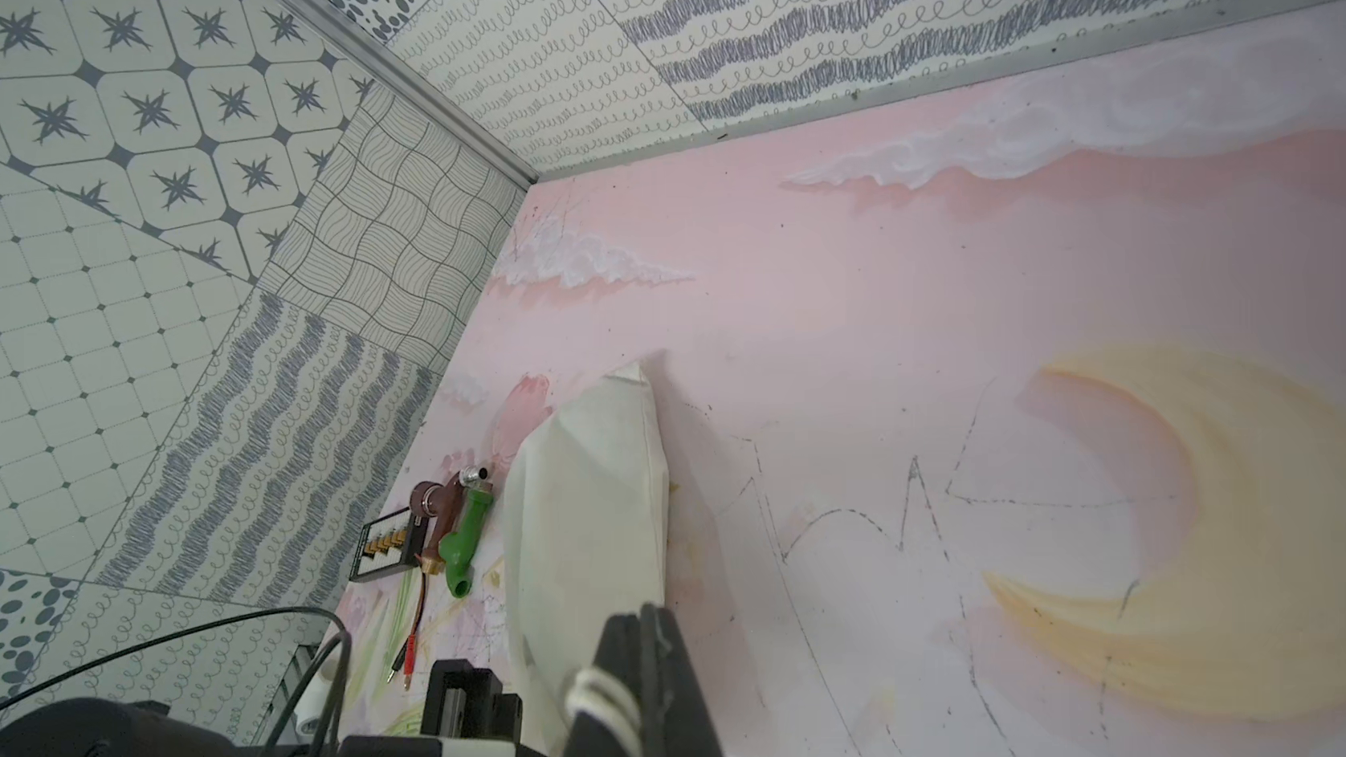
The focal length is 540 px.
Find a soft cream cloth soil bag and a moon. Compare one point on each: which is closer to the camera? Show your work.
Soft cream cloth soil bag: pixel (585, 496), depth ~ 43.5 cm
Moon: pixel (1270, 627), depth ~ 20.9 cm
Depths: 20.9 < 43.5
Closer: moon
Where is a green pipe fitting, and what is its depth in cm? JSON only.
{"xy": [456, 547], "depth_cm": 56.1}
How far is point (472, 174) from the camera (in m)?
0.875
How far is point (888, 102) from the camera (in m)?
0.463
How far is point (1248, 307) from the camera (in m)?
0.249
